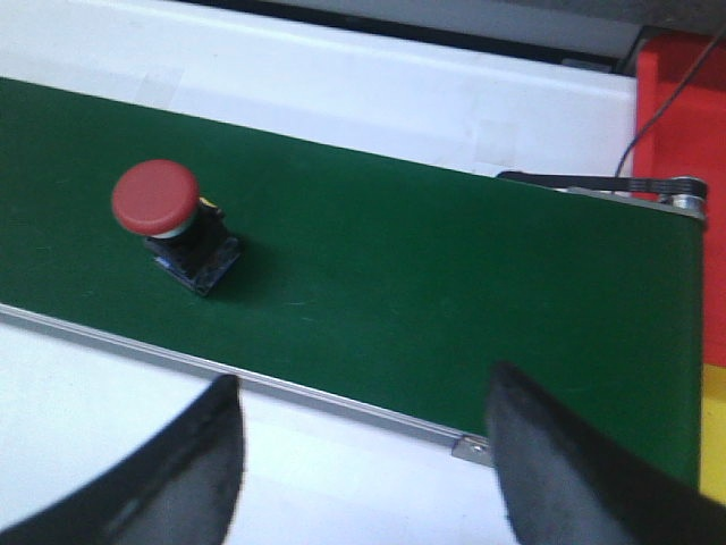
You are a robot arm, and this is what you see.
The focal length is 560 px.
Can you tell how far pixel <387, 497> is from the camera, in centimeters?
32.7
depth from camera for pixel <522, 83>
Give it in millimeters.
450
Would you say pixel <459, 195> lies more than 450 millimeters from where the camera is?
No
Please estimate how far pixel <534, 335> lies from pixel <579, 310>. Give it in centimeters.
2.8
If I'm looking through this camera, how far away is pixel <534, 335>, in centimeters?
29.1
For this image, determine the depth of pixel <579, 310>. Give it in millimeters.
295
